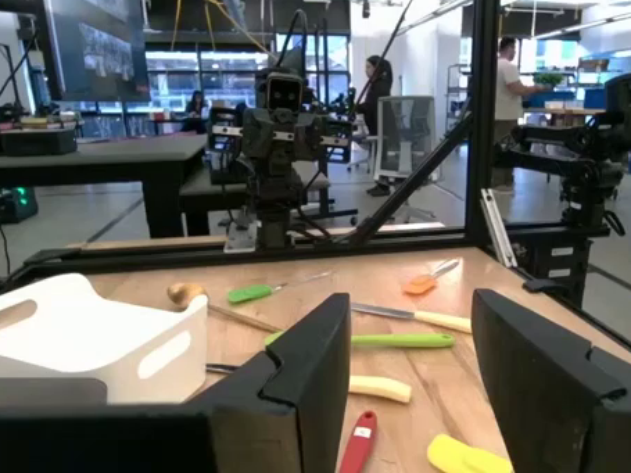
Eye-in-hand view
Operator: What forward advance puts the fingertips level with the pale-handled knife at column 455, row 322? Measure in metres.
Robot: 0.352
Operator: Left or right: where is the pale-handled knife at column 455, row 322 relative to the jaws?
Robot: right
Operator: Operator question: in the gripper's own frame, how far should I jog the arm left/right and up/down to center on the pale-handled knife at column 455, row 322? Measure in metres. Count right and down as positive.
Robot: (0.092, 0.223)
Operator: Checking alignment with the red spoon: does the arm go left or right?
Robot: left
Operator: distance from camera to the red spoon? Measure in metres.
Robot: 0.330
